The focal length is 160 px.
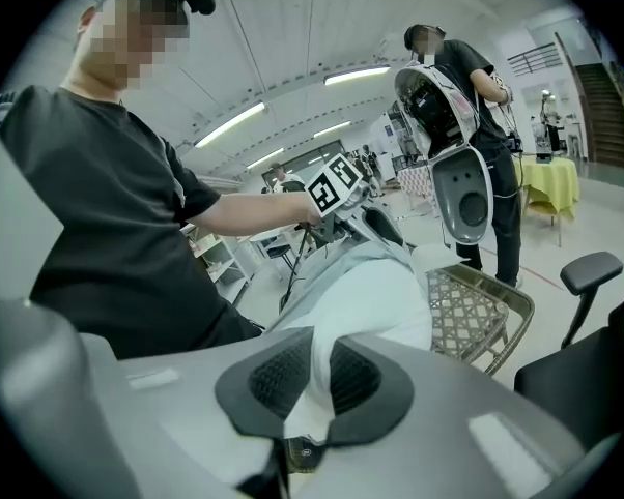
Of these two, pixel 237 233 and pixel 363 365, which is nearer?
pixel 363 365

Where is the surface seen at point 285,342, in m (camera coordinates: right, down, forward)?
(-0.016, 0.054, 0.082)

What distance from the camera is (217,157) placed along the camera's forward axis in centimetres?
333.6

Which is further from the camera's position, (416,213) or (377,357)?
(416,213)

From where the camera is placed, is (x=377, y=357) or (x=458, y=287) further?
(x=458, y=287)

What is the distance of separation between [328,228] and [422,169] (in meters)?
2.34

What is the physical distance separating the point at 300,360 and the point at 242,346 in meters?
0.04

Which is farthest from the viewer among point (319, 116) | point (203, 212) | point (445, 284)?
point (319, 116)

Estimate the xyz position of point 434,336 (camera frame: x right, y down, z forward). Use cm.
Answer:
(28.1, 20.2, 27.2)

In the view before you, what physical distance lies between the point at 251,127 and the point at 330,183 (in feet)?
12.96

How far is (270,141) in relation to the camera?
3.86m

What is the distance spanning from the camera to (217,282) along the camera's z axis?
280.0cm

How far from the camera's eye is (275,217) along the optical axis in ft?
1.09

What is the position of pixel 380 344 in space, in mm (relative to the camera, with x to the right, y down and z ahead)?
(37, 51, 72)

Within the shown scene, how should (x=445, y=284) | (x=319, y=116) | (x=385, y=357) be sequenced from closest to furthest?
1. (x=385, y=357)
2. (x=445, y=284)
3. (x=319, y=116)

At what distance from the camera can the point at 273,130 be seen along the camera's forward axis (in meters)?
3.42

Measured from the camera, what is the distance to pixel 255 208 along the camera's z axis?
327 mm

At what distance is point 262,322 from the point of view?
1.73 meters

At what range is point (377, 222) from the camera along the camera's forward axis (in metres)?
0.29

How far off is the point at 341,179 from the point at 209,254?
10.372 feet

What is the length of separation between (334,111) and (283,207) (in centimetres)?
495.3

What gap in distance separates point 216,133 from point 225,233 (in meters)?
2.60

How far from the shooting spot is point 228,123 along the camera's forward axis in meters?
1.80
